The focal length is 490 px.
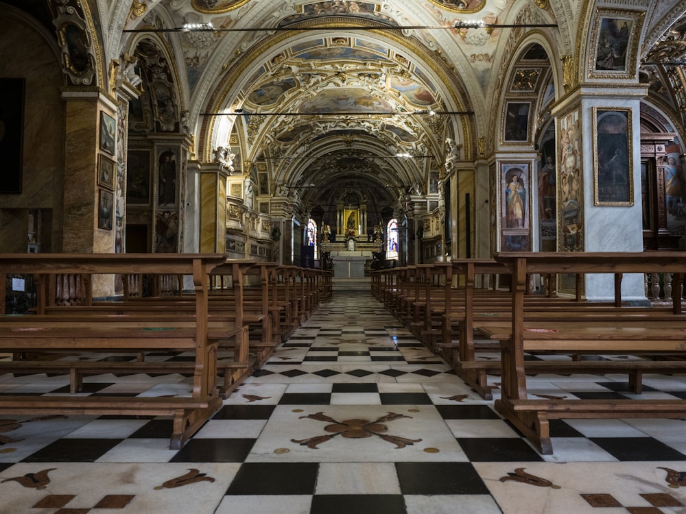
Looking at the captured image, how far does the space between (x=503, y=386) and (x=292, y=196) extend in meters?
25.0

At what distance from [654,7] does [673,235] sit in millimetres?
10701

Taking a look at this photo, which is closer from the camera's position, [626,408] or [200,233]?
[626,408]

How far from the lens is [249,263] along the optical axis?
443 cm

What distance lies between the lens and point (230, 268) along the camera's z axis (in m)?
4.39

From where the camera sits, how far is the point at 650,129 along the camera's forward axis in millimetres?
16156

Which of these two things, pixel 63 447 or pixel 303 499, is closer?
pixel 303 499

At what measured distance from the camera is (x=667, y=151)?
1641cm

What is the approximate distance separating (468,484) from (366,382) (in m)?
1.97

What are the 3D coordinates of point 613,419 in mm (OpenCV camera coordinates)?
(1667, 1004, 3027)

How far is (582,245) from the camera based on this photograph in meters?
8.18

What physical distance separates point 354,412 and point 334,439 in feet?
1.78

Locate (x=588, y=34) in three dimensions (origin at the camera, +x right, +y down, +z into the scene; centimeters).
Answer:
(402, -365, 805)

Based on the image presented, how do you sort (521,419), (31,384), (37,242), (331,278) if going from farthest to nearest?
(331,278) → (37,242) → (31,384) → (521,419)

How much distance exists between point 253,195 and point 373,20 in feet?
42.1

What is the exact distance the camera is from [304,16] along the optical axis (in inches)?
525

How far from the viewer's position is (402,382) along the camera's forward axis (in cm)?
405

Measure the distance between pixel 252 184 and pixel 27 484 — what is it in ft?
72.9

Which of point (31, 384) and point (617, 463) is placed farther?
point (31, 384)

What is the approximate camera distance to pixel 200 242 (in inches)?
550

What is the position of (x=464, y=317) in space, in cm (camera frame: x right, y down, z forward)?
(106, 53, 429)

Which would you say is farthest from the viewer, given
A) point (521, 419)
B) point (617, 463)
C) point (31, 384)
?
point (31, 384)

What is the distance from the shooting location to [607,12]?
7.82 metres
